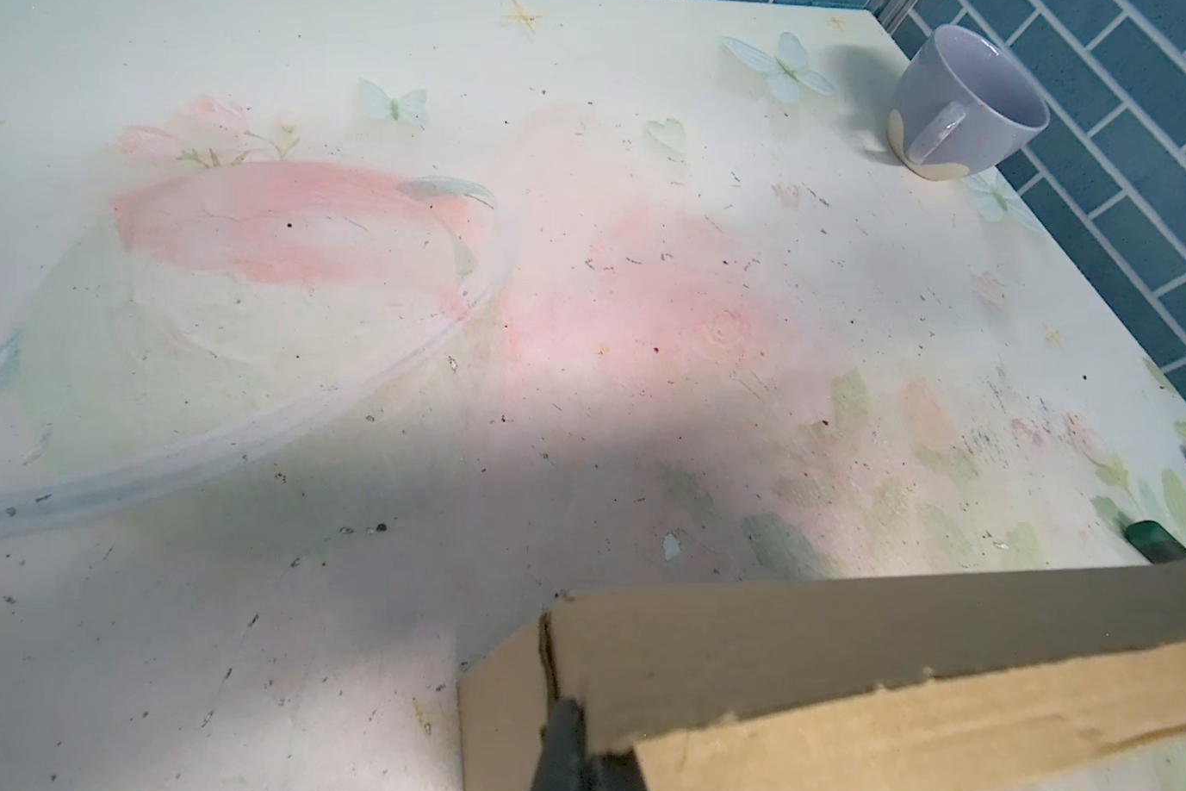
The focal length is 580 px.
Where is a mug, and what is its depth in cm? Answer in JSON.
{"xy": [969, 108], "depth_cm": 45.7}
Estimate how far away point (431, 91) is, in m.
0.372
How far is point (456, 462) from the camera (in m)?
0.270
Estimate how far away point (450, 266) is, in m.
0.317
